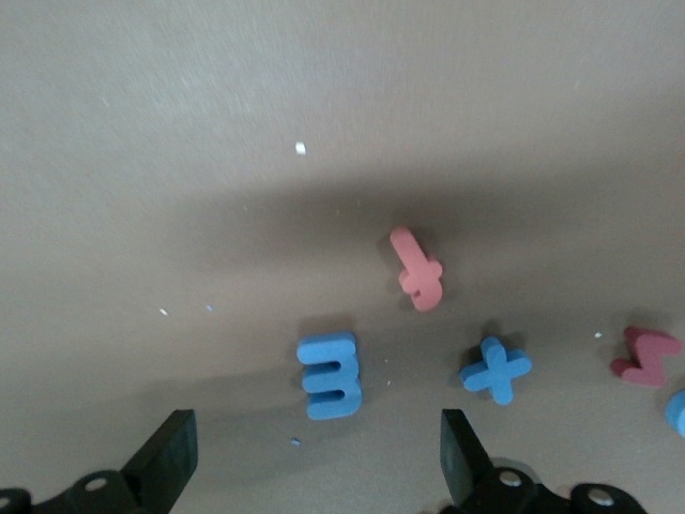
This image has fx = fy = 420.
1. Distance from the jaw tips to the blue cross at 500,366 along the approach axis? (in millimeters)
For the fingertips to be even with the blue cross at 500,366, the arm must advance 12 mm.
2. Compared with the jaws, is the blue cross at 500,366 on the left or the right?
The blue cross at 500,366 is positioned to the gripper's right.
